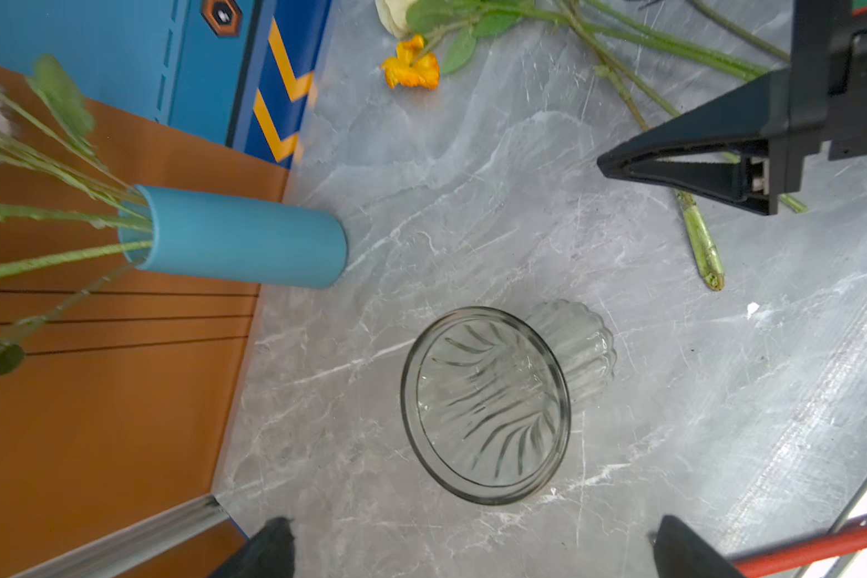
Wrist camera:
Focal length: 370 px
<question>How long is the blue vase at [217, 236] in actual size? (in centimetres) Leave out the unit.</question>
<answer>20.4</answer>
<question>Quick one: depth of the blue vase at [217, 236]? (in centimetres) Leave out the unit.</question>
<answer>36.7</answer>
